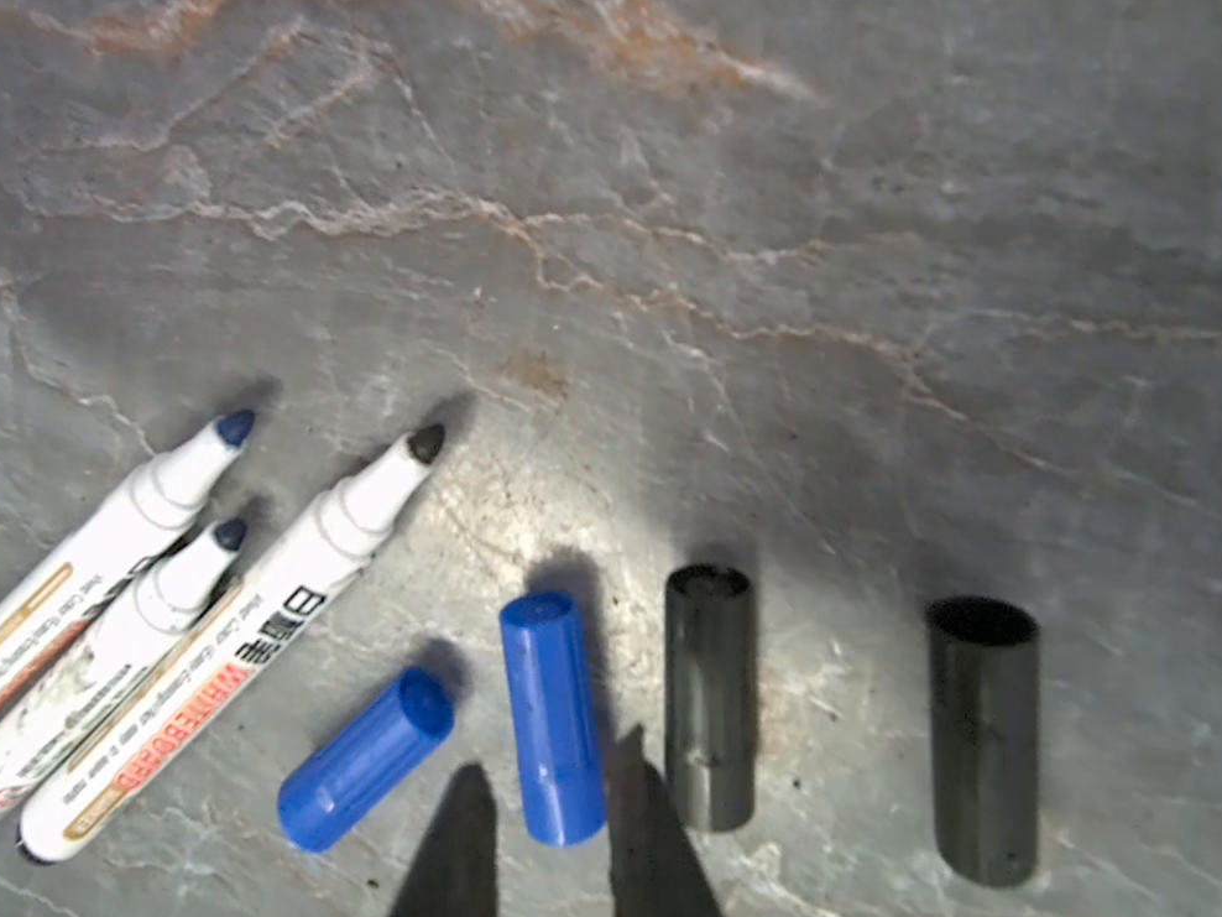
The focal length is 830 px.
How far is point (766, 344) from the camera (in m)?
0.122
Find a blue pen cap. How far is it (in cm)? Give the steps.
Pixel: (344, 779)
Opposite edges: (285, 835), (442, 687)
Apparent size = sqrt((442 - 285)**2 + (835 - 687)**2) = 216 px
Physical size ~ 3.6 cm
Depth = focal length * physical size / apparent size = 830 * 3.6 / 216 = 13.8 cm
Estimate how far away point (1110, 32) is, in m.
0.104
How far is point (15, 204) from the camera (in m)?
0.156
